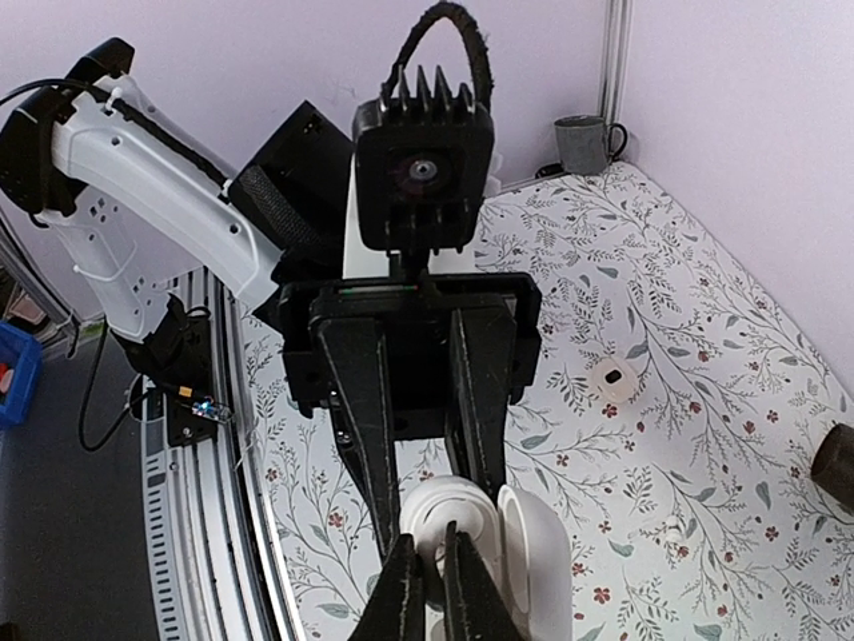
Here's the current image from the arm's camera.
Robot, is the case at column 461, row 505 under 2.9 centimeters from your finger tips? True or false?

true

